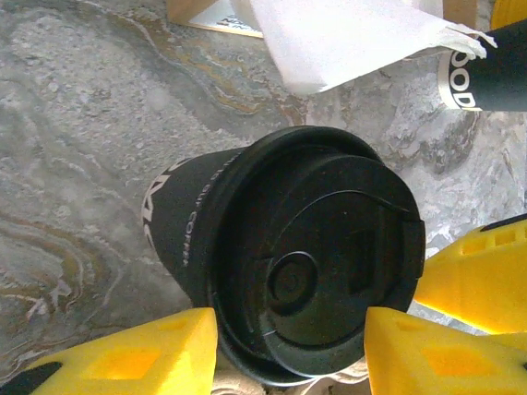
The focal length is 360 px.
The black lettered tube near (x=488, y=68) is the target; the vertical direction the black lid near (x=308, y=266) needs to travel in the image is up.
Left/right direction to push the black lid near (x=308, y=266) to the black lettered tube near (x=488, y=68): right.
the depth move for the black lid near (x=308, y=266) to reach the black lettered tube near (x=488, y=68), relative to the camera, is farther
